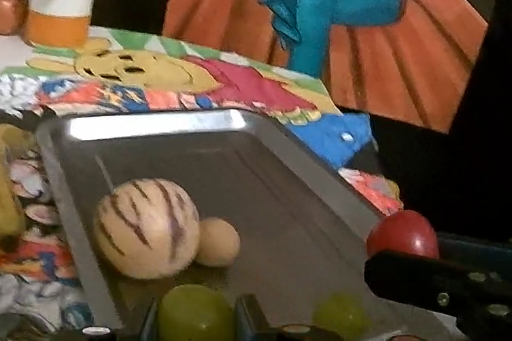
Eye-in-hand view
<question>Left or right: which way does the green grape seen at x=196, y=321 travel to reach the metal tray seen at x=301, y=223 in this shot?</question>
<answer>right</answer>
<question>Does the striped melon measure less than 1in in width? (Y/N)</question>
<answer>N</answer>
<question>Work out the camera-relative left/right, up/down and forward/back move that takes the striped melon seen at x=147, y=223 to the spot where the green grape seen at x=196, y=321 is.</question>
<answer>right: 1in, down: 1in, back: 4in</answer>
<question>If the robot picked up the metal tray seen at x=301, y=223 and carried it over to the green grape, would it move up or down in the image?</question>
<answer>down</answer>
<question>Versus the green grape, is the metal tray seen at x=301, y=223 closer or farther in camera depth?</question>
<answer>farther</answer>
